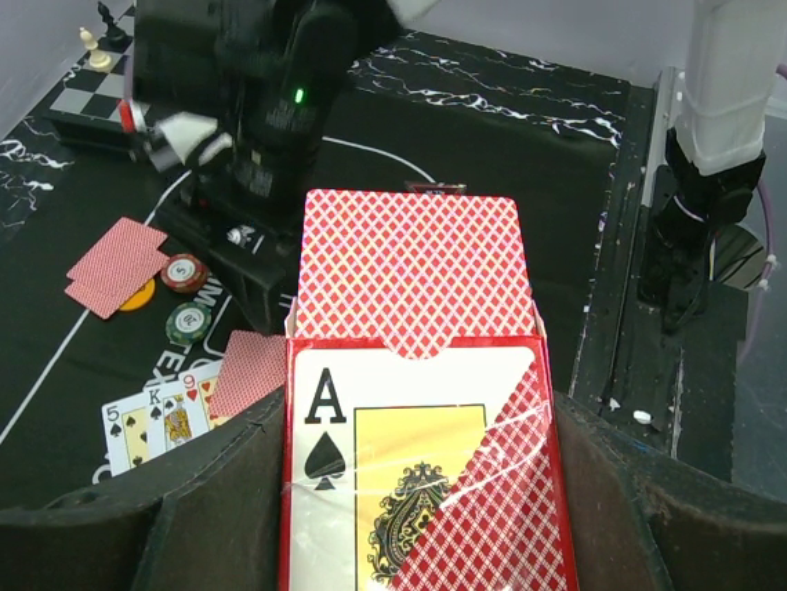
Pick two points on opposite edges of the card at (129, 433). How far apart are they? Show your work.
Actual size ≈ 3.7 cm
Opposite edges: (105, 438), (147, 431)
Apparent size = √((147 - 105)² + (438 - 431)²) = 43 px
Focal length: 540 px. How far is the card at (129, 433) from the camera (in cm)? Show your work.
Distance from the camera = focal length × actual size / apparent size = 540 × 3.7 / 43 = 46.5 cm
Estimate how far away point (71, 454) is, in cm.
46.6
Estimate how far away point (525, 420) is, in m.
0.130
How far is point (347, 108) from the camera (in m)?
0.680
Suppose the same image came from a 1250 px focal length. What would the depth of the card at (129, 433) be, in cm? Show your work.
Distance from the camera = focal length × actual size / apparent size = 1250 × 3.7 / 43 = 107.6 cm
